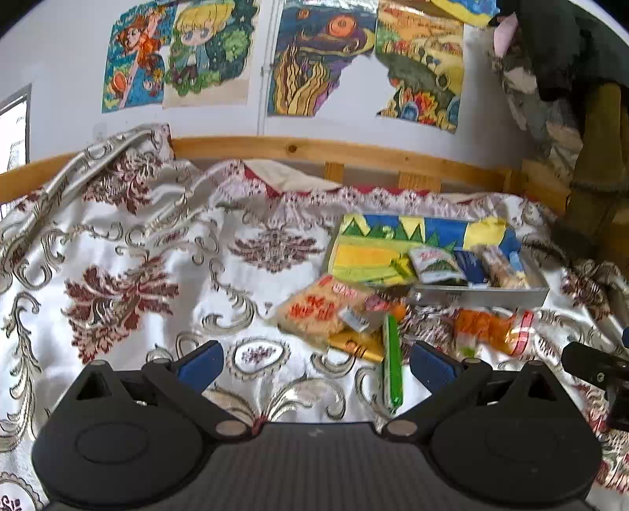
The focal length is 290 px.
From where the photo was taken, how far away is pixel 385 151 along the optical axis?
668 millimetres

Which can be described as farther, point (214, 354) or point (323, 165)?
point (323, 165)

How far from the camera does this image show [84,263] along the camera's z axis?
299 millimetres

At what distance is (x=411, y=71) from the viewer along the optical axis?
0.622m

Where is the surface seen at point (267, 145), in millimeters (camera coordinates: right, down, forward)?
(-122, -312, 662)

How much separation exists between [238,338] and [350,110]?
2.116 feet

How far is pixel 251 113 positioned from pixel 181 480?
80.2 centimetres

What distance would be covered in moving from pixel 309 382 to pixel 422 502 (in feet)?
0.707

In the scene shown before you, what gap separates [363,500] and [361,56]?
842 mm

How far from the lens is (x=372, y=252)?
522 mm

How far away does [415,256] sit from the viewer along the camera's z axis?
0.454m

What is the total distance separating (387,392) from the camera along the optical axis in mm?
245

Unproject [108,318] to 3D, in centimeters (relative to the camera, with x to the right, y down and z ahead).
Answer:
(-23.8, 5.3, 26.8)

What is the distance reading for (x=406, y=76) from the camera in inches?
24.74

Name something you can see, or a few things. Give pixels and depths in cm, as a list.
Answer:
- grey box (479, 293): 35.9 cm
- wooden bed rail (334, 151): 66.9 cm
- green stick pack (392, 365): 27.1 cm
- small orange ball (399, 311): 36.2 cm
- painted lid (393, 239): 56.0 cm
- cracker bag (318, 310): 32.7 cm

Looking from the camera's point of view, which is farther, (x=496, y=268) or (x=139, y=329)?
(x=496, y=268)

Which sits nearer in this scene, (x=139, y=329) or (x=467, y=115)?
(x=139, y=329)

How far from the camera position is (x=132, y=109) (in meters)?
0.642
